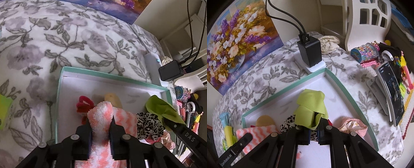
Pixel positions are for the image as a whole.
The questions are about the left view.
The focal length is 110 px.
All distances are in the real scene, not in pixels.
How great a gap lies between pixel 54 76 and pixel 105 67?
105 millimetres

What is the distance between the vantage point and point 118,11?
0.31m

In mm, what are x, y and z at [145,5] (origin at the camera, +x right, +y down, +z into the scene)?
(156, -290, 285)

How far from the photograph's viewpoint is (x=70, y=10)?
244 millimetres

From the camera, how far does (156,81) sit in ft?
0.91

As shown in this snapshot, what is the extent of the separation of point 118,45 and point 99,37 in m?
0.06

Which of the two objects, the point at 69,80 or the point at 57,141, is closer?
the point at 57,141

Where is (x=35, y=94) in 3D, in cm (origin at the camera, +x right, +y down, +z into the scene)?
(-10.5, 1.4, 14.0)

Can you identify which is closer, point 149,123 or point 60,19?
point 149,123

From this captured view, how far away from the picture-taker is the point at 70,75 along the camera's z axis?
171mm

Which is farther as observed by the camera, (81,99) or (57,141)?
(81,99)

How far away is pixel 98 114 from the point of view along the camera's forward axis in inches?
3.70

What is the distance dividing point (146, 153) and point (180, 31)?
2.110ft

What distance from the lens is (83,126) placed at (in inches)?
3.52

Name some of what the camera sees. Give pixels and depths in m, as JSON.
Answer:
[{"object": "floral-quilted tabletop", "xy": [48, 41], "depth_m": 0.180}]

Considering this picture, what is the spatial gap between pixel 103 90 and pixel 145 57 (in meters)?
0.20

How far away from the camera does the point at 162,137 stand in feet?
0.67

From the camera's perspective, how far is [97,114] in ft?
0.31
